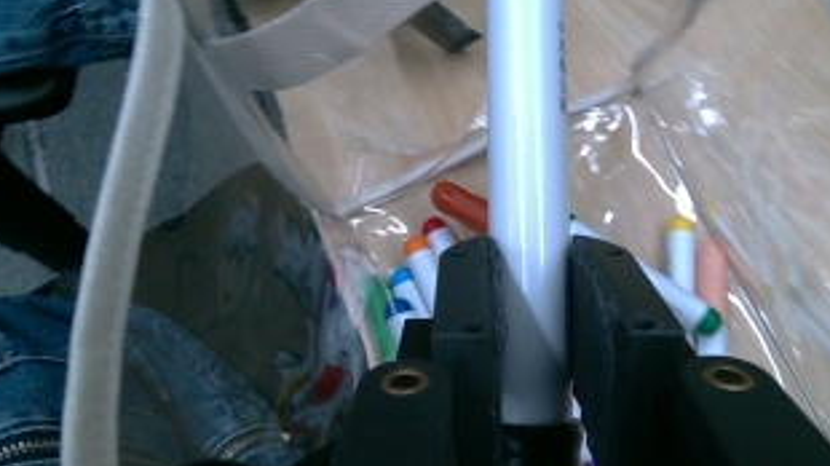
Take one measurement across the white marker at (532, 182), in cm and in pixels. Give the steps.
Physical span ≈ 1.6 cm
Opposite edges: (488, 182), (566, 182)
Span in the image = 566 − 488 = 78 px
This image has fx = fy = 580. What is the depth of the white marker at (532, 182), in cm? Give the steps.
Distance = focal length × physical span / span in the image = 580 × 1.6 / 78 = 11.9 cm
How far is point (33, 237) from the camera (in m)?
0.452
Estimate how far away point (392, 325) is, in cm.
30.1
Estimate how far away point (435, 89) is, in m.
0.358
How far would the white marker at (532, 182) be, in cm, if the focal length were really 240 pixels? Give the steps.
Distance = focal length × physical span / span in the image = 240 × 1.6 / 78 = 4.9 cm
